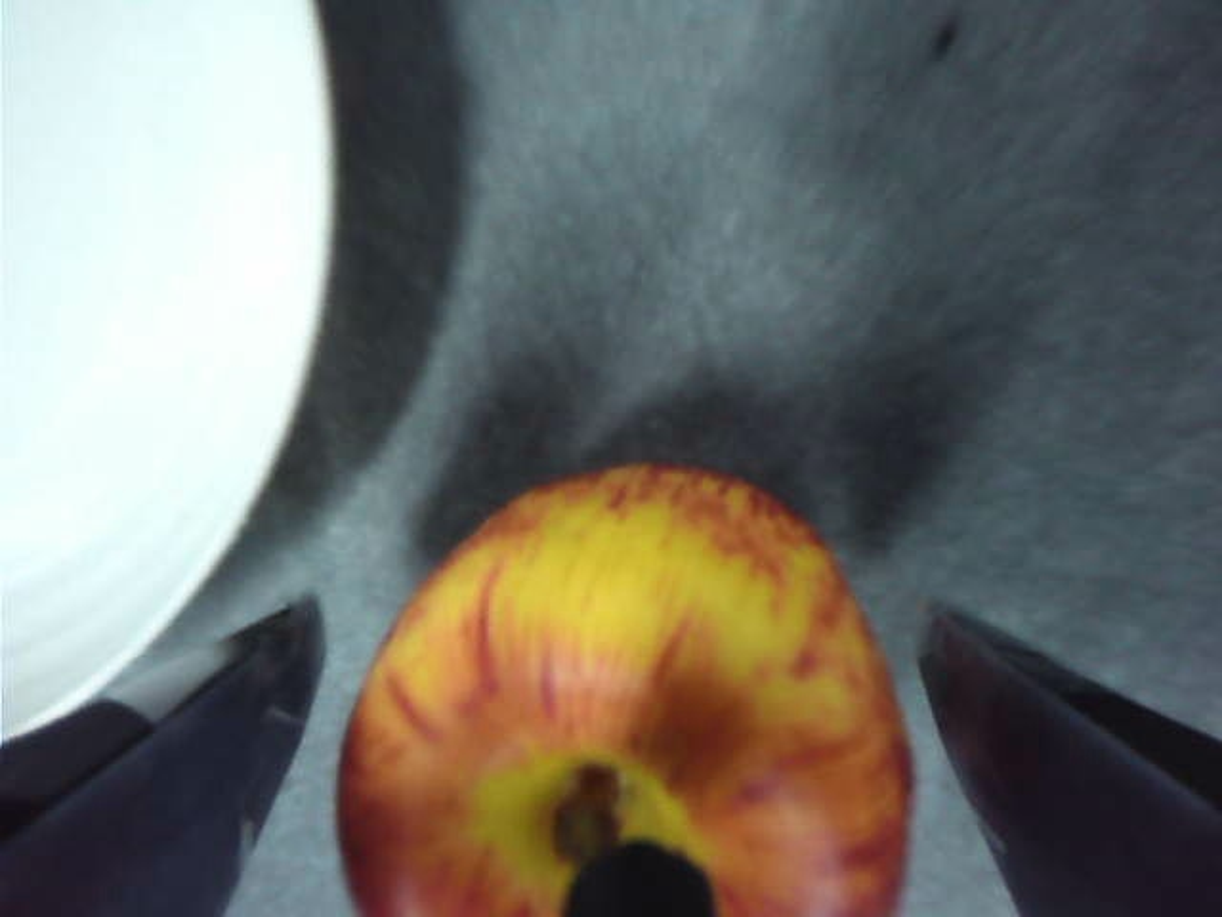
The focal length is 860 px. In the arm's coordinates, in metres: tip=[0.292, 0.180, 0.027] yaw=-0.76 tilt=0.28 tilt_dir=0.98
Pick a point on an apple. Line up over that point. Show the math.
Apple: at (621, 686)
Going straight down, the gripper lands at: (625, 622)
Error right in the picture ≈ 0.002 m
Error up in the picture ≈ 0.006 m, ignoring height (the point only appears below the landing spot because of the viewpoint)
Picture right, in the arm's axes = (cos(yaw), sin(yaw)) = (cos(-0.76), sin(-0.76)) = (0.725, -0.689)
Picture up, in the arm's axes = (-sin(yaw), cos(yaw)) = (0.689, 0.725)
Move = error right × picture right + error up × picture up = 0.002 × (0.725, -0.689) + 0.006 × (0.689, 0.725) = (0.006, 0.003) m
Goal = tip + move = (0.292, 0.180) + (0.006, 0.003) = (0.298, 0.183) m
Distance to move = √(0.006² + 0.003²) = 0.007 m
Lined up before the move (within 0.02 m)? 0.007 < 0.02, so yes
